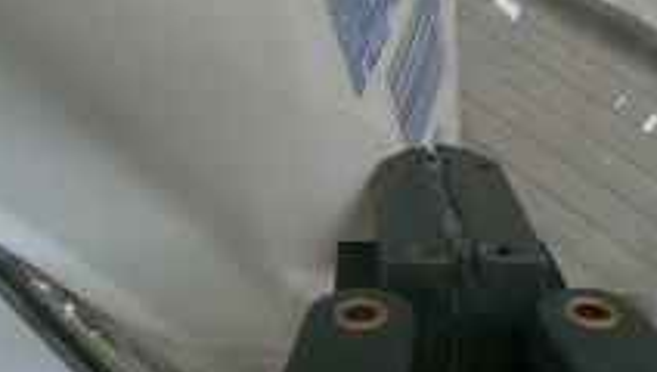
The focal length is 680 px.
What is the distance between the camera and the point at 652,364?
0.061 m

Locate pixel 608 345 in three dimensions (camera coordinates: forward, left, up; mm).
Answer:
(64, -27, -15)

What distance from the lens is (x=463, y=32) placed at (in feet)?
0.627

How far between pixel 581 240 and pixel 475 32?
0.067m

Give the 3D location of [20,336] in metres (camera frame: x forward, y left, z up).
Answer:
(0.172, 0.076, -0.037)

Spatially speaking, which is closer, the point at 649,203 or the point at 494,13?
the point at 649,203

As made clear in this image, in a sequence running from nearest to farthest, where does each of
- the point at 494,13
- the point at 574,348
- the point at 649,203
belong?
the point at 574,348
the point at 649,203
the point at 494,13

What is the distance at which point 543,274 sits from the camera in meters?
0.079

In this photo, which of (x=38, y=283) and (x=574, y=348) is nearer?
(x=574, y=348)

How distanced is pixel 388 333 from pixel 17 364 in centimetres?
13.3

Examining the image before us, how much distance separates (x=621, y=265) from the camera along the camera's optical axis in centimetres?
15.8

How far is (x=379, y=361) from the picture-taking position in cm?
6.4

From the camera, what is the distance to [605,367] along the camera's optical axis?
61mm

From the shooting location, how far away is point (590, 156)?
6.70 inches

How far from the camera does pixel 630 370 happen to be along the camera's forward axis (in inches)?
2.37

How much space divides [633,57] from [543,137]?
36mm

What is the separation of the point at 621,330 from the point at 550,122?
11.8 centimetres

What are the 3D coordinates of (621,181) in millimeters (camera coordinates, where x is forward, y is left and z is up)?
(166, -75, 1)

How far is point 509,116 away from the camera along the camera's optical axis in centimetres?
17.8

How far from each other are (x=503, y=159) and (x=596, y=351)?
11.5 centimetres

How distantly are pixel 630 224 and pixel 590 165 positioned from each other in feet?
0.059

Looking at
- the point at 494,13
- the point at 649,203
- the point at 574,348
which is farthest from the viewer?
the point at 494,13
